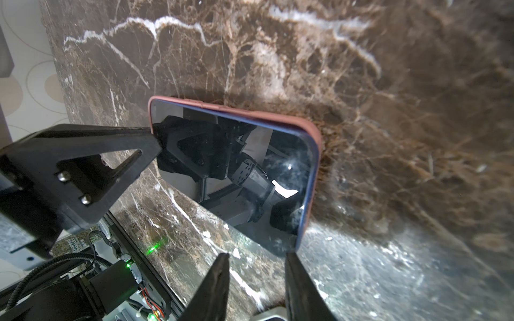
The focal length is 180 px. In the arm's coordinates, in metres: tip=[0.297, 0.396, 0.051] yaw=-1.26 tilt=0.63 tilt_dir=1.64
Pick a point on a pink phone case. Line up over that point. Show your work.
Pink phone case: pixel (286, 119)
Going straight down, the gripper lands at: (275, 235)
Gap right in the picture: about -0.001 m
Gap up in the picture: about 0.066 m
Picture right, in the arm's axes = (cos(yaw), sin(yaw)) = (cos(-1.26), sin(-1.26)) = (0.306, -0.952)
Picture up, in the arm's axes = (-sin(yaw), cos(yaw)) = (0.952, 0.306)
Move = gap right * picture right + gap up * picture up = -0.001 * (0.306, -0.952) + 0.066 * (0.952, 0.306) = (0.063, 0.021) m
Goal = tip + move = (0.297, 0.396) + (0.063, 0.021) = (0.360, 0.417) m
Length of the move = sqrt(0.063^2 + 0.021^2) = 0.066 m
Lined up to begin with (within 0.02 m)? 0.066 >= 0.02, so no
